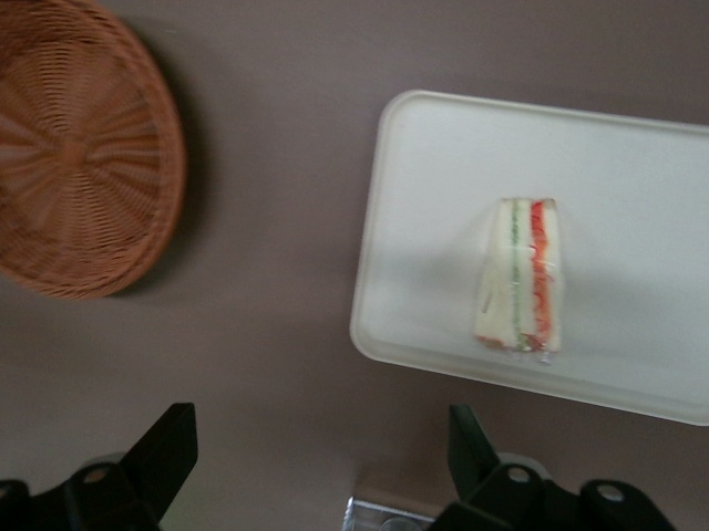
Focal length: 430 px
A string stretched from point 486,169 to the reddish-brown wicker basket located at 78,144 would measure forty-one centimetres.
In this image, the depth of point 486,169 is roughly thirty-nine centimetres.
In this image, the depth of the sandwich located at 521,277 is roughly forty-one centimetres.
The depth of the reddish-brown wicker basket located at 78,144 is forty-four centimetres.
